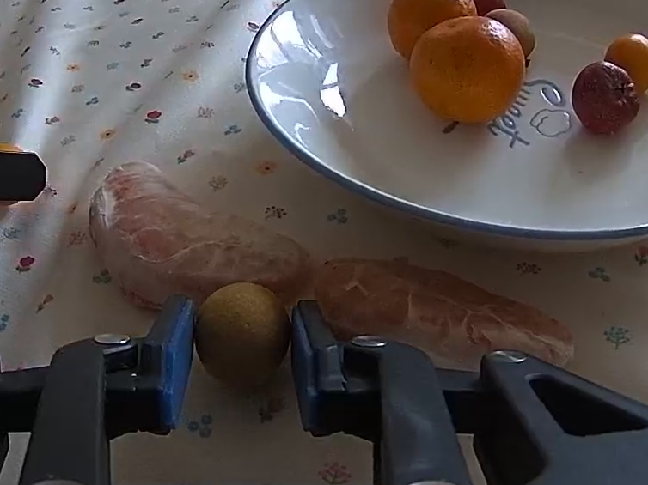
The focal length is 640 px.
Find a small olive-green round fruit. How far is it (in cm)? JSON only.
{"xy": [243, 330], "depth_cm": 12.8}
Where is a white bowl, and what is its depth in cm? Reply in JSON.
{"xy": [314, 99], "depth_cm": 24.5}
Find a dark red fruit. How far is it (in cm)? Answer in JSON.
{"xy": [607, 99], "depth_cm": 20.6}
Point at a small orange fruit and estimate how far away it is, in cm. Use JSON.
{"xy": [632, 60], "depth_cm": 21.9}
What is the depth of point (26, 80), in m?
0.328
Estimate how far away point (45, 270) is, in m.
0.223
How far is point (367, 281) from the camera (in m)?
0.167
